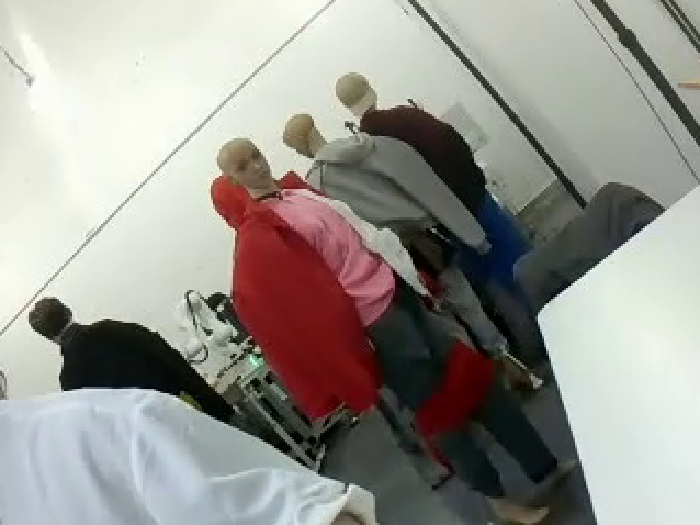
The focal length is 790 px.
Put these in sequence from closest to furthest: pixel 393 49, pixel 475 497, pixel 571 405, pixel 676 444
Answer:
1. pixel 676 444
2. pixel 571 405
3. pixel 475 497
4. pixel 393 49

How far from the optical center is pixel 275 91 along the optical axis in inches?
197.15

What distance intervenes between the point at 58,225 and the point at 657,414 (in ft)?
16.03

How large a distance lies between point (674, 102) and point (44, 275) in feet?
15.43

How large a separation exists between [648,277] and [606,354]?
21.1 cm

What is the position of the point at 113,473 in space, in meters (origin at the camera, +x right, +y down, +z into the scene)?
(-0.224, 0.198, 0.706)

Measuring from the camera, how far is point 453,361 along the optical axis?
8.290ft

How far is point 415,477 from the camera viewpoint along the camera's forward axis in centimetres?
366.2

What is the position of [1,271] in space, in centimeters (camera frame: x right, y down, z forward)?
(-247.4, 2.7, 526.2)

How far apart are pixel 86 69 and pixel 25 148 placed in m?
0.70

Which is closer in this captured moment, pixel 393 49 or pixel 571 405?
pixel 571 405

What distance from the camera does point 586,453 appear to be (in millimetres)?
1034

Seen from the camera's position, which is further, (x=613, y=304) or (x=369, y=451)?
(x=369, y=451)

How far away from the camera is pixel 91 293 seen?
5.40m

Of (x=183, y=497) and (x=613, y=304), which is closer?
(x=183, y=497)

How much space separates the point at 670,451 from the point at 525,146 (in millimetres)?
4234

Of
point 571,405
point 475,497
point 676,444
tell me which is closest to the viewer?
point 676,444

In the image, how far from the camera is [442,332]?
2542 millimetres

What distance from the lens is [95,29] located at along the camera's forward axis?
15.843 feet

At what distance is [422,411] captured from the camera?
8.248 ft

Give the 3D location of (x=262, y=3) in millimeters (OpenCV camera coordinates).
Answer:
(-535, -1655, 4843)

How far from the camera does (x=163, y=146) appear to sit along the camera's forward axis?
5.09 metres

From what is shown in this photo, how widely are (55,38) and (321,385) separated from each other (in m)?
3.54
